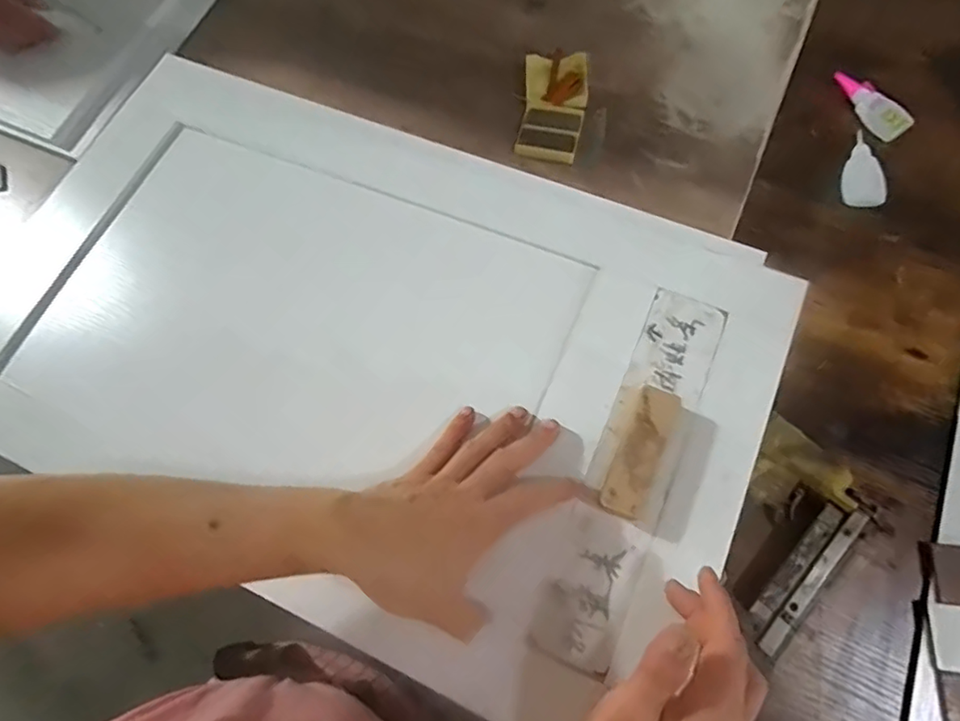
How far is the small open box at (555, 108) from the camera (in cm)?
68.1
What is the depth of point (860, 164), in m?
0.616
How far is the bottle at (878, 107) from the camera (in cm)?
64.4
